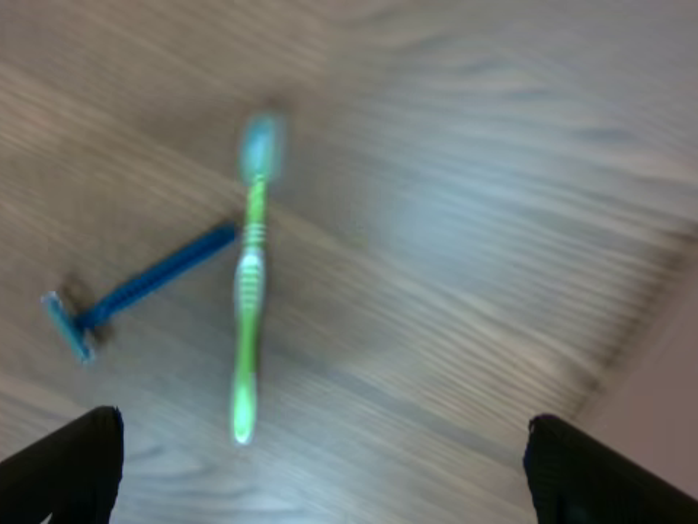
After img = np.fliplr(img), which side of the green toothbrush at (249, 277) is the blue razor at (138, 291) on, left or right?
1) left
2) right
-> 2) right
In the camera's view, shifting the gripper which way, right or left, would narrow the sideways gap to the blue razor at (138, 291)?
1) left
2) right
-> 1) left
